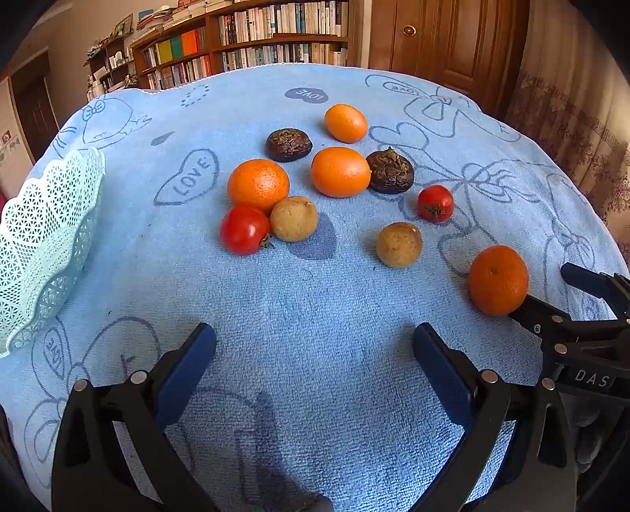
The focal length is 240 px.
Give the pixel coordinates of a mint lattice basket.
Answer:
(43, 236)

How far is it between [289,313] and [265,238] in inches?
1.69

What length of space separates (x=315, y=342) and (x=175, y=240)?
0.372 feet

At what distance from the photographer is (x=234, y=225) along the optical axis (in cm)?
12.4

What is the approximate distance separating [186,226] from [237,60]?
1.485 meters

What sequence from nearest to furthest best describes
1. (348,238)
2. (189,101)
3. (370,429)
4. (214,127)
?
(370,429)
(348,238)
(214,127)
(189,101)

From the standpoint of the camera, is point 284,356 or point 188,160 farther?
point 188,160

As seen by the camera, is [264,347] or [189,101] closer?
[264,347]

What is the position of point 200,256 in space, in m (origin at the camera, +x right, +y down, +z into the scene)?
(-0.069, -0.001, 0.138)

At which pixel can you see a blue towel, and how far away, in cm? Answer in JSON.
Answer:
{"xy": [118, 236], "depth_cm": 14.6}

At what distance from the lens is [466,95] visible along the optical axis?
91.2 centimetres

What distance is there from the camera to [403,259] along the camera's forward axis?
122 millimetres

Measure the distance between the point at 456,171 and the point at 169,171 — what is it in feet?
0.921

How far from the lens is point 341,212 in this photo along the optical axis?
0.529 feet

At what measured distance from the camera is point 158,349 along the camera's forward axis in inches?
4.04

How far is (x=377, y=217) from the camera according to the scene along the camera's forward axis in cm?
15.9

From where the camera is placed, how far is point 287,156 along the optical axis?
0.191 m

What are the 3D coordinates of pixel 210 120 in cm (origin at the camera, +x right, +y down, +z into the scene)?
(-13.1, -17.8, 25.8)

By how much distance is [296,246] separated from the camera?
5.69 inches
